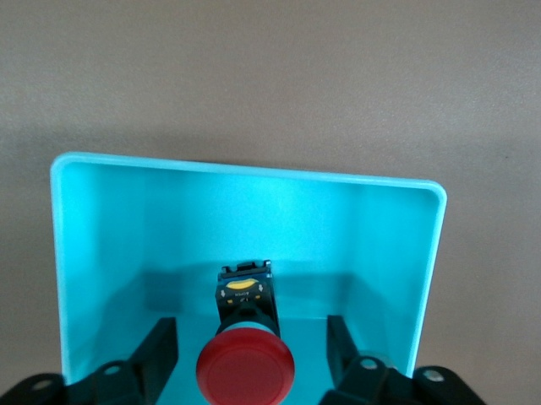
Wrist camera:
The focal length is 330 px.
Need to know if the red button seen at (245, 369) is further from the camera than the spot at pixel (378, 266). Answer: Nope.
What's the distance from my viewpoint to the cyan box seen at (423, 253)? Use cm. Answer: 13.0 cm.
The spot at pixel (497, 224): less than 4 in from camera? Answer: Nope.
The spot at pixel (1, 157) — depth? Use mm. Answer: 173 mm.
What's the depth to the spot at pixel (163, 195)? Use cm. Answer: 18.2 cm.
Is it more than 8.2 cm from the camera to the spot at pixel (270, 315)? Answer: Yep.
